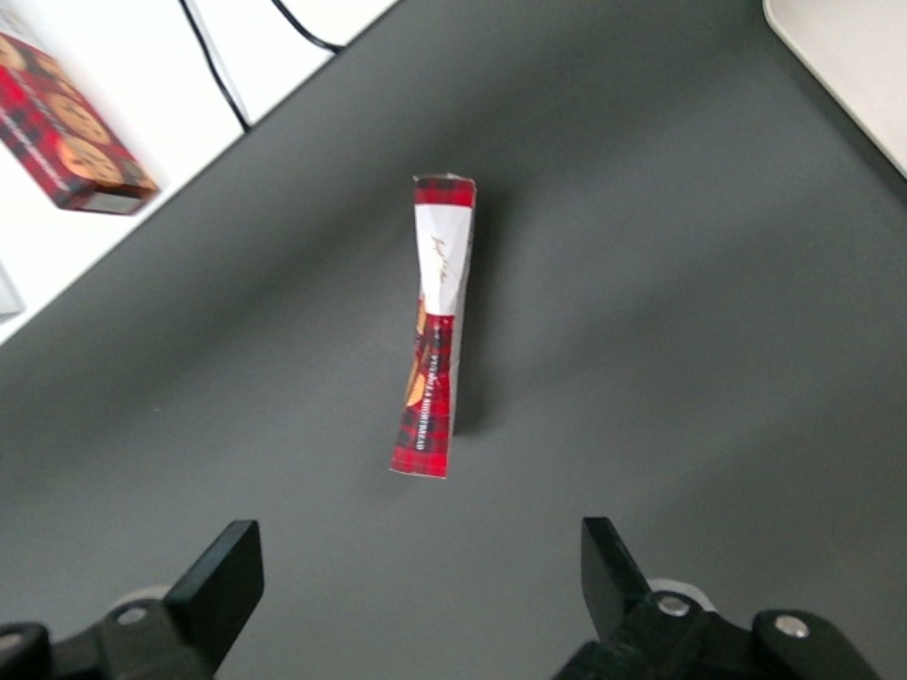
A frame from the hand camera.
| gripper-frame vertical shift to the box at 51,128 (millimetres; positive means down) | -174 |
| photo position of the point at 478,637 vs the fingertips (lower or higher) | lower |
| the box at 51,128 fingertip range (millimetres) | 445 |
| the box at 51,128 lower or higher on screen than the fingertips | higher |
